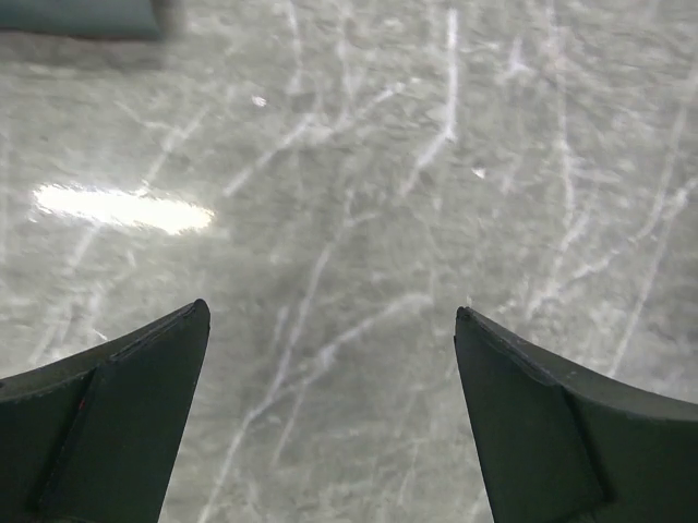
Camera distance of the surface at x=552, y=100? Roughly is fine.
about 36 centimeters
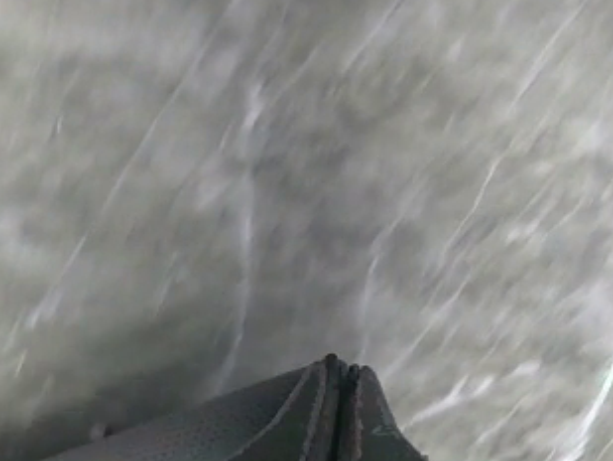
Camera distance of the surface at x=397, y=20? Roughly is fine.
about 18 centimeters
